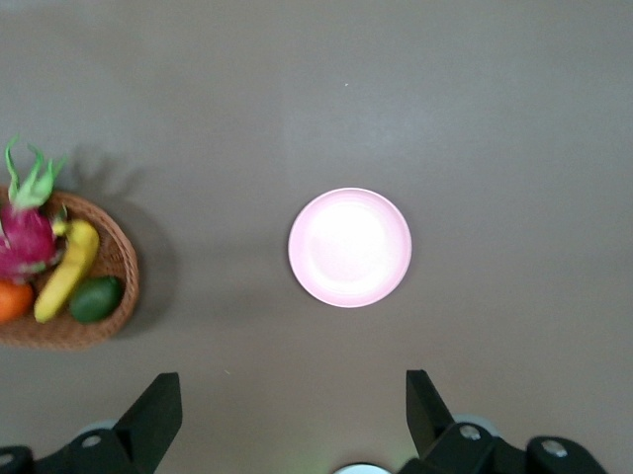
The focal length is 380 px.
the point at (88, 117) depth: 59.9 centimeters.
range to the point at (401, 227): 62.0 centimeters.
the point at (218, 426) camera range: 68.5 centimeters.
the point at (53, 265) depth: 61.3 centimeters.
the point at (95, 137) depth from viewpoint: 60.5 centimeters.
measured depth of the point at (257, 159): 61.6 centimeters.
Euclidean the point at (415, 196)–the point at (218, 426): 53.5 centimeters.
